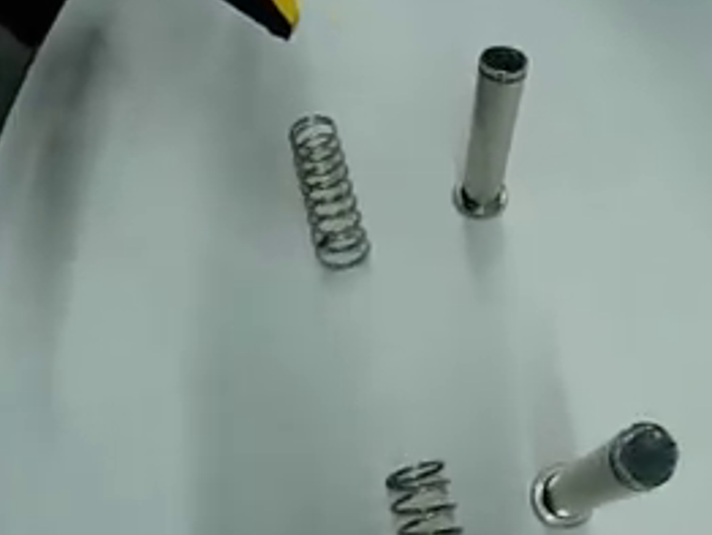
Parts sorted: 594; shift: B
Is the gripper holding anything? Nothing that can be seen
Is the spot at [229, 188] nearer than 3.8 in to the camera or not? No.
I want to know how far the pin at [604, 473] is from the spot at [28, 354]. Approx. 6.7 in.
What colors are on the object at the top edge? Black and yellow
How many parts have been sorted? 594 parts
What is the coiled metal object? A spring
What's nearer the camera in this picture, the spot at [501, 433] or the pin at [604, 473]? The pin at [604, 473].
How much further from the camera does the spot at [115, 44] appear to be than the spot at [28, 354]? Approx. 3.2 in.
